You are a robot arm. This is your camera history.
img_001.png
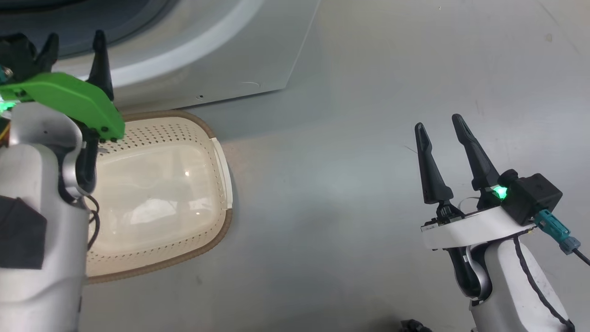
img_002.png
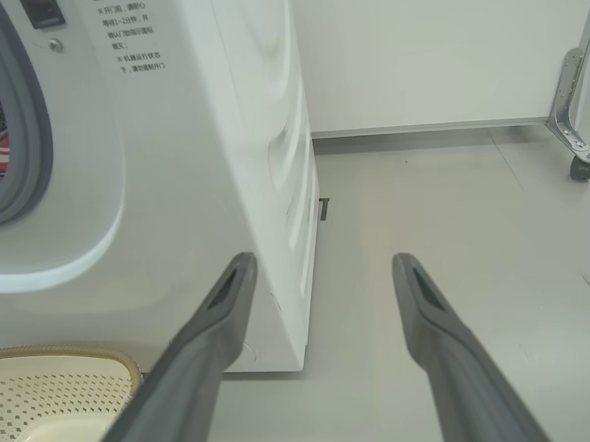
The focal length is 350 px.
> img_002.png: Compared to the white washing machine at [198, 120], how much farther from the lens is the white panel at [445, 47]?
The white panel at [445, 47] is 50.7 centimetres farther back.
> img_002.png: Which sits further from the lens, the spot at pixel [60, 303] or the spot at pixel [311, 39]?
Looks like the spot at pixel [311, 39].
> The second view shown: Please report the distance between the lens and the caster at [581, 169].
Around 72.2 centimetres.
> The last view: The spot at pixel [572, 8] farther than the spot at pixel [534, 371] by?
24.2 centimetres behind.
